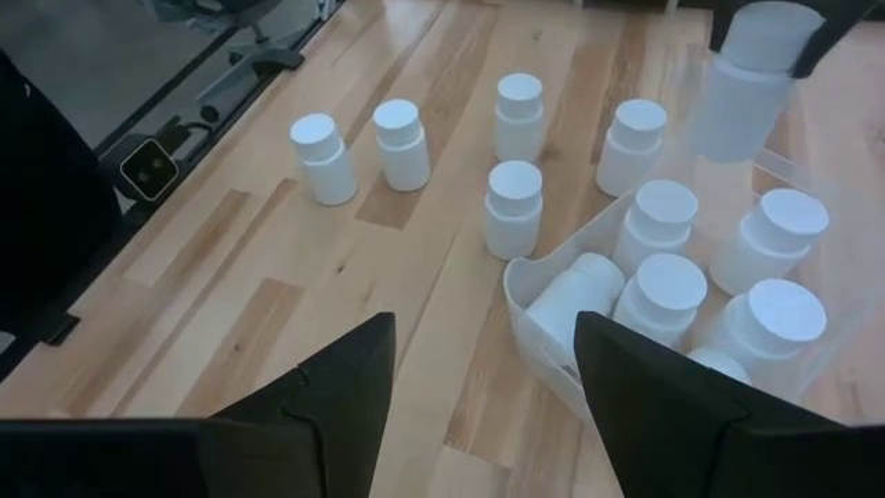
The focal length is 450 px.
What is the full left/right, up/down, forward/back move of the jaws toward the held bottle located at column 754, row 75? (in metres)
0.14 meters right, 0.06 meters up and 0.13 meters forward, gripper frame.
